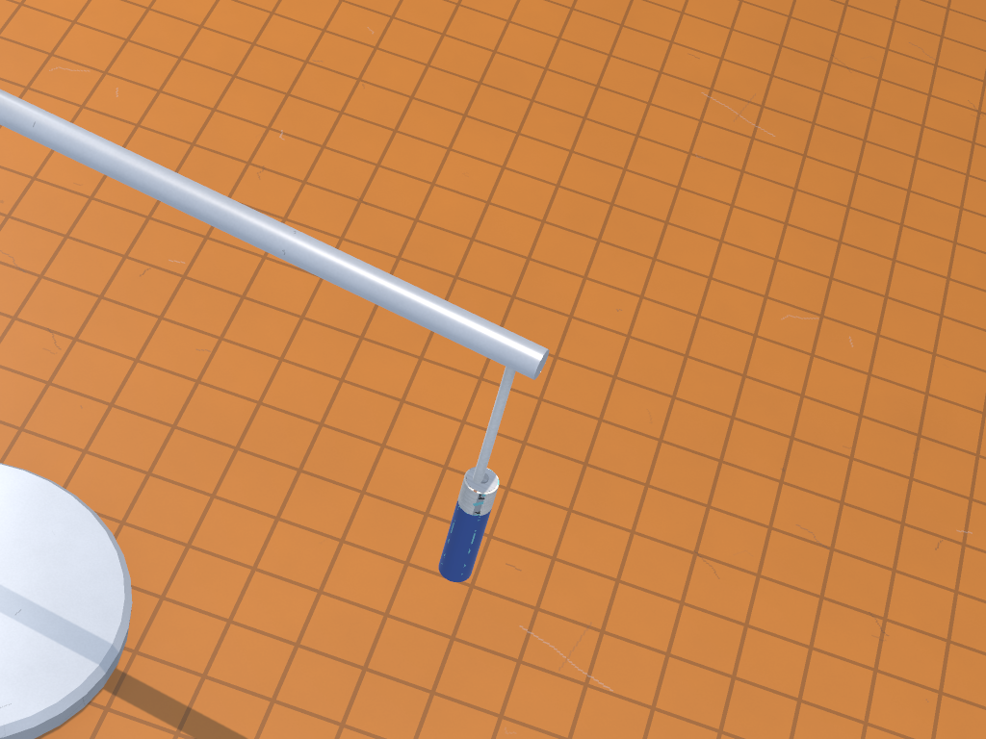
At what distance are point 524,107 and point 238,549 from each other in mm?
320

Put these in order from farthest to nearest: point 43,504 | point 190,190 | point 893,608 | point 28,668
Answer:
point 893,608, point 43,504, point 28,668, point 190,190

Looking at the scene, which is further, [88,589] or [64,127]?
[88,589]

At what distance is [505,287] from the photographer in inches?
38.92

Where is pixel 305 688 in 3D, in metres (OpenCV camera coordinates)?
(-0.071, 0.121, 0.821)

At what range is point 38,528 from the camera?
82.9cm

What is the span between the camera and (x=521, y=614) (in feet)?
2.836

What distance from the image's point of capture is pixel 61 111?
101.0 cm

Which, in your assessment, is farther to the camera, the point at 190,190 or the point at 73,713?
the point at 73,713

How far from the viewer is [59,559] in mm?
821

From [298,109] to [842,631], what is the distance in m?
0.365

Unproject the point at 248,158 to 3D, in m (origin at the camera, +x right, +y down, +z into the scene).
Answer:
(-0.114, -0.099, 1.013)

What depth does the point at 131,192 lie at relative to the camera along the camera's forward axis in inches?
38.68

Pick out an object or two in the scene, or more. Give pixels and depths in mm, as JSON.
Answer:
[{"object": "battery", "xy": [468, 525], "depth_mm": 646}]

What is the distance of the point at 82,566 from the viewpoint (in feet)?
2.695

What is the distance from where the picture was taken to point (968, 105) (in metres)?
1.150

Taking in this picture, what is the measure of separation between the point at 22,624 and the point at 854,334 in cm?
41.8

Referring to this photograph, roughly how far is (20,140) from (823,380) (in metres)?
0.382
